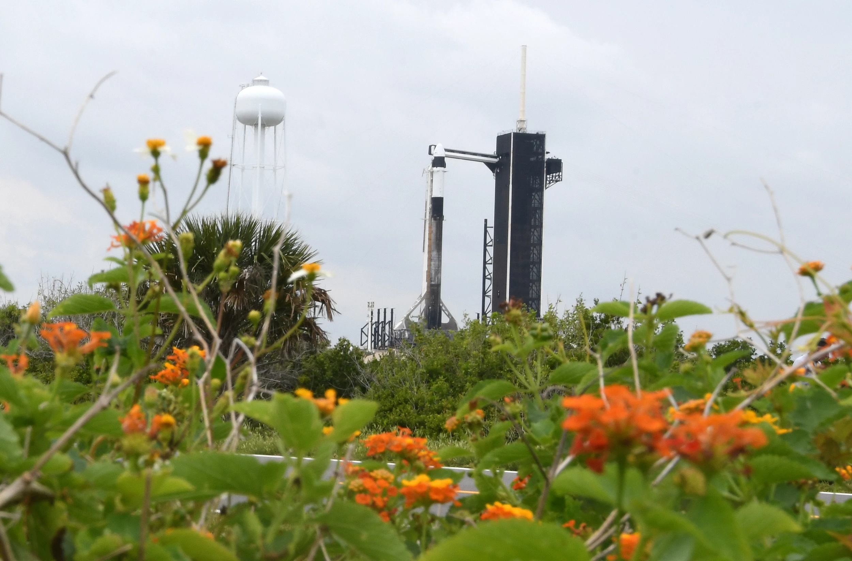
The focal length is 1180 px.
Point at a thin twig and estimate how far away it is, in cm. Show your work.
Location: (631, 347)
Edge pixels: (630, 280), (637, 396)
Size in pixels = sqrt((637 - 630)^2 + (396 - 280)^2) = 116 px
True size ≈ 5.0 cm
Distance = focal length * true size / size in pixels = 1180 * 5.0 / 116 = 50.9 cm
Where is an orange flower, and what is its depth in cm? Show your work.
Location: (615, 424)
Edge pixels: (564, 428), (663, 416)
Size in pixels = sqrt((663 - 564)^2 + (428 - 416)^2) = 100 px
True size ≈ 3.7 cm
Distance = focal length * true size / size in pixels = 1180 * 3.7 / 100 = 43.7 cm
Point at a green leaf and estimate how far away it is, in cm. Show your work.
Location: (228, 473)
Edge pixels: (172, 466), (281, 478)
Size in pixels = sqrt((281 - 172)^2 + (478 - 466)^2) = 110 px
True size ≈ 4.3 cm
Distance = focal length * true size / size in pixels = 1180 * 4.3 / 110 = 46.1 cm
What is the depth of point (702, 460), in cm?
44.2
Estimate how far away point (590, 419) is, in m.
0.44
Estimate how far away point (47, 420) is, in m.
0.48
